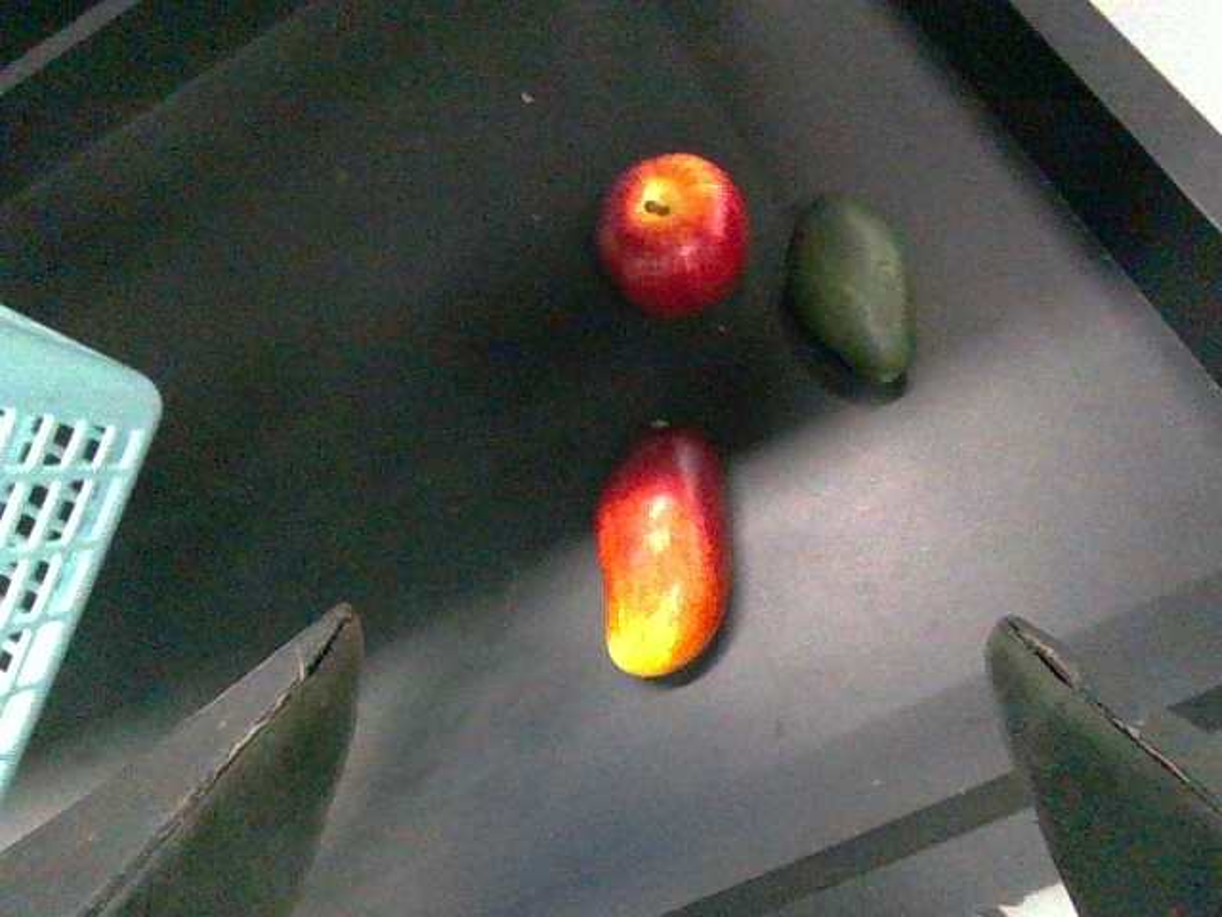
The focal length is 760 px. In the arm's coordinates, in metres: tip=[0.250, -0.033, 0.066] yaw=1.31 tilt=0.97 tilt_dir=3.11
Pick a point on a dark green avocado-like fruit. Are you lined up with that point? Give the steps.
Dark green avocado-like fruit: at (850, 285)
Where the gripper would land, going straight down: (815, 753)
Error right in the picture ≈ 0.039 m
Error up in the picture ≈ 0.205 m
Picture right, in the arm's axes = (cos(yaw), sin(yaw)) = (cos(1.31), sin(1.31)) = (0.258, 0.966)
Picture up, in the arm's axes = (-sin(yaw), cos(yaw)) = (-0.966, 0.258)
Move = error right × picture right + error up × picture up = 0.039 × (0.258, 0.966) + 0.205 × (-0.966, 0.258) = (-0.188, 0.091) m
New position = tip + move = (0.250, -0.033) + (-0.188, 0.091) = (0.062, 0.058) m
Distance to move = √((-0.188)² + 0.091²) = 0.209 m
Lined up (within 0.02 m)? 0.209 ≥ 0.02, so no
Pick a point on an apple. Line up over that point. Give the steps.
Apple: at (673, 232)
Where the gripper would land, going straight down: (815, 753)
Error right in the picture ≈ -0.040 m
Error up in the picture ≈ 0.236 m
Picture right, in the arm's axes = (cos(yaw), sin(yaw)) = (cos(1.31), sin(1.31)) = (0.258, 0.966)
Picture up, in the arm's axes = (-sin(yaw), cos(yaw)) = (-0.966, 0.258)
Move = error right × picture right + error up × picture up = -0.040 × (0.258, 0.966) + 0.236 × (-0.966, 0.258) = (-0.238, 0.022) m
New position = tip + move = (0.250, -0.033) + (-0.238, 0.022) = (0.012, -0.011) m
Distance to move = √((-0.238)² + 0.022²) = 0.239 m
Lined up before the move (within 0.02 m)? 0.239 ≥ 0.02, so no
